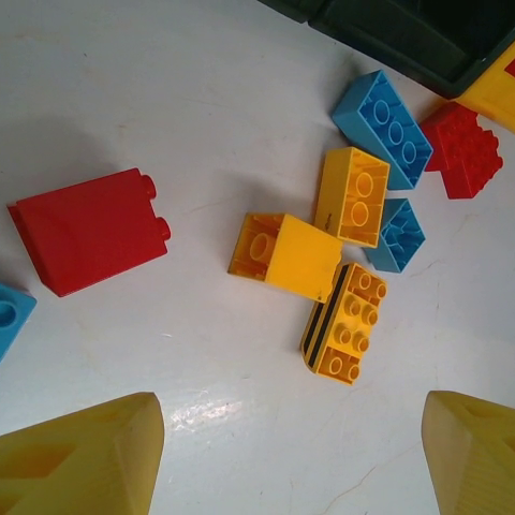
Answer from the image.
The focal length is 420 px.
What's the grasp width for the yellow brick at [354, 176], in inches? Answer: 1.4 inches.
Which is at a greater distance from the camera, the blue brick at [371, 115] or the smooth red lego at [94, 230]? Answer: The blue brick.
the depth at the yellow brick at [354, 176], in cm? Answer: 22.4 centimetres.
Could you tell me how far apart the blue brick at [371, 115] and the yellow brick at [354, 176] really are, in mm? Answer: 34 millimetres.
